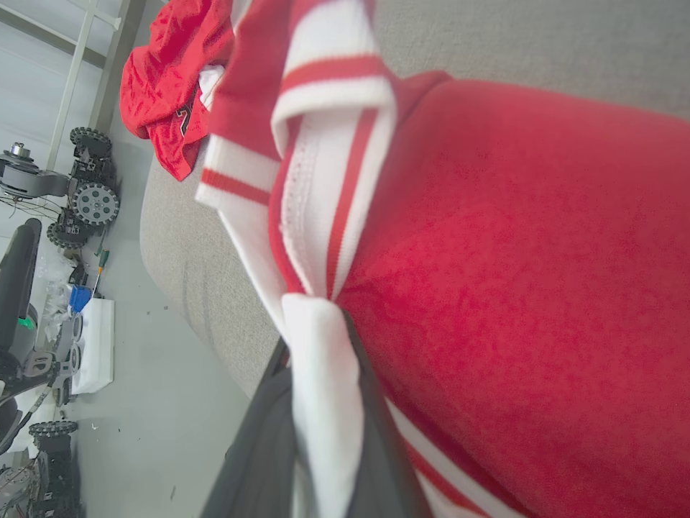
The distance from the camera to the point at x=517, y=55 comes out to 15.1 centimetres.
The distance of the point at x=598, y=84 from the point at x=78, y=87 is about 220.7 centimetres.
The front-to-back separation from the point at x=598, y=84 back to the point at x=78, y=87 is 149.5 centimetres.
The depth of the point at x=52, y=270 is 156.3 centimetres.
